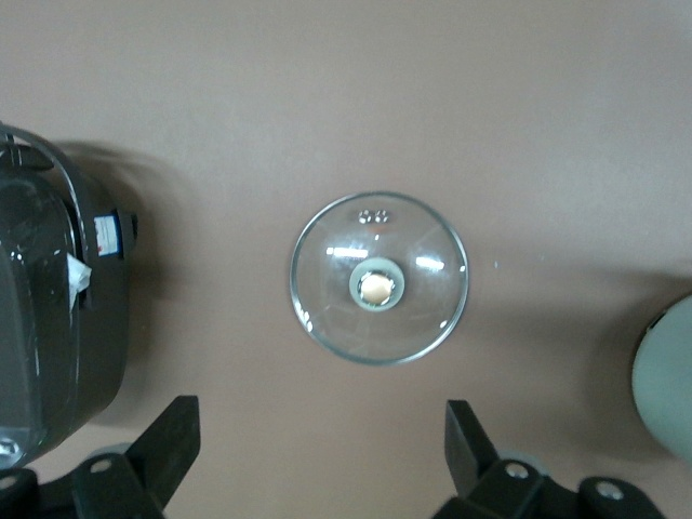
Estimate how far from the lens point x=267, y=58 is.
538mm or so.
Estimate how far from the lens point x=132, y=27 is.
543mm or so.
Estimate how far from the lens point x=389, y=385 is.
596mm or so.
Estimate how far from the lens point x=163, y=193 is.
574mm or so.
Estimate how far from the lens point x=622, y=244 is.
543mm or so.
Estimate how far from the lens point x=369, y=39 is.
526mm or so.
